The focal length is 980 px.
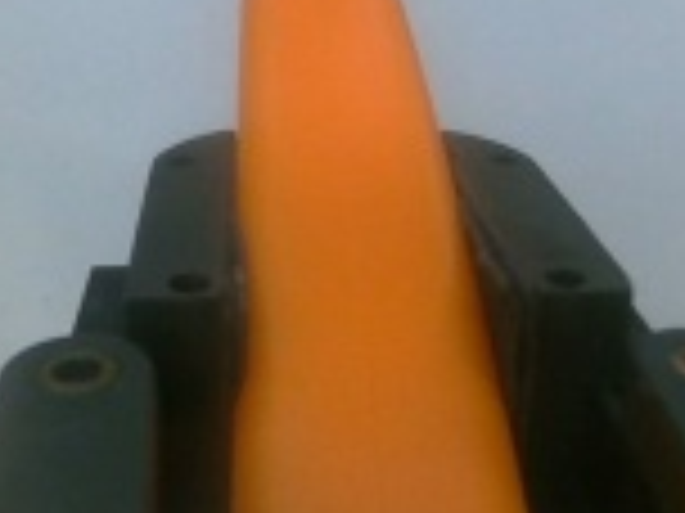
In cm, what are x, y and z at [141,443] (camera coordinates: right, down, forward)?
(-1.3, 1.2, 6.4)

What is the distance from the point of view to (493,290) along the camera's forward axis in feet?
0.28

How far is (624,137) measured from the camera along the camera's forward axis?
0.833 feet

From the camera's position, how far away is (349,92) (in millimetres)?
107

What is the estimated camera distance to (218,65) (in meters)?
0.27

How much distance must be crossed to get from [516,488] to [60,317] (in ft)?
0.47

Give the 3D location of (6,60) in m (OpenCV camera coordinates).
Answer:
(-0.097, -0.056, 0.270)

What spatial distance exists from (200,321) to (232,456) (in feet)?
0.04

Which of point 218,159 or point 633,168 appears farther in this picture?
point 633,168

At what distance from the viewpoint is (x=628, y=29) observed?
29.1cm

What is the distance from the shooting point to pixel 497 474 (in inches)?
3.02

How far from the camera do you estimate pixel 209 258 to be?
0.271 feet

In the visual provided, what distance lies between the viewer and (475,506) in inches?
2.92

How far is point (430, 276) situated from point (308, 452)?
0.065 ft

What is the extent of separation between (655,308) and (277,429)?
150mm

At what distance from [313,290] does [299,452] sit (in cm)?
1.5

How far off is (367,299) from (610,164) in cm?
17.4

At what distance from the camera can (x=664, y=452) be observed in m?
0.07

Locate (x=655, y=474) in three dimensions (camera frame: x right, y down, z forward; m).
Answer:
(0.021, 0.014, 0.070)
